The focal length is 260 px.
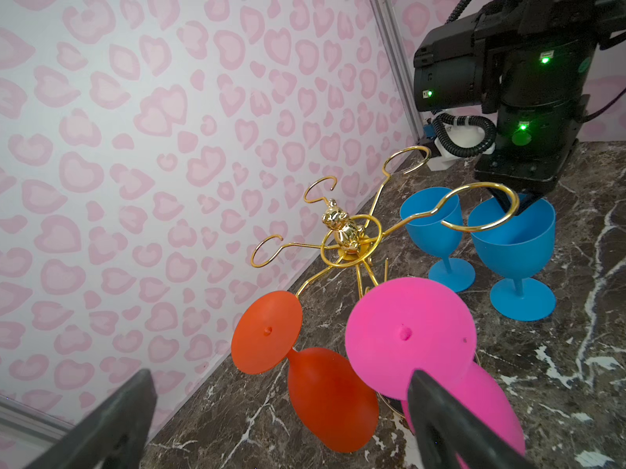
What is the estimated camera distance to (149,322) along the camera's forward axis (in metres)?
0.570

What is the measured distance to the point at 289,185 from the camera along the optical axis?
703 millimetres

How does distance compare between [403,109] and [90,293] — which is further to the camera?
[403,109]

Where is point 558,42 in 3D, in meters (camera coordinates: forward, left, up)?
(0.224, -0.182, 0.136)

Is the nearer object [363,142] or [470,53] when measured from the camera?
[470,53]

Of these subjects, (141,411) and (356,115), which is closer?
(141,411)

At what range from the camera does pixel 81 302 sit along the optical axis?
48.7 cm

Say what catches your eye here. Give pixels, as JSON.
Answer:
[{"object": "gold wire wine glass rack", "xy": [346, 236]}, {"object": "pink wine glass", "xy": [408, 333]}]

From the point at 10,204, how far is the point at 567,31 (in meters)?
0.745

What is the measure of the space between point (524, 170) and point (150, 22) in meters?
0.632

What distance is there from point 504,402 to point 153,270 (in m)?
0.607

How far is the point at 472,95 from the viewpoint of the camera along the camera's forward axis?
27.4cm

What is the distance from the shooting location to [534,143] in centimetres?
28.1

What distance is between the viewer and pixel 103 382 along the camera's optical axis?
0.540 metres

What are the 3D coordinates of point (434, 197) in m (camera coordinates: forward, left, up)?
(0.469, -0.198, 0.058)

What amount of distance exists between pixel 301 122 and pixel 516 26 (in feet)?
1.658

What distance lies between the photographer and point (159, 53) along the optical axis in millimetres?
481

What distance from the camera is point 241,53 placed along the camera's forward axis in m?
0.567
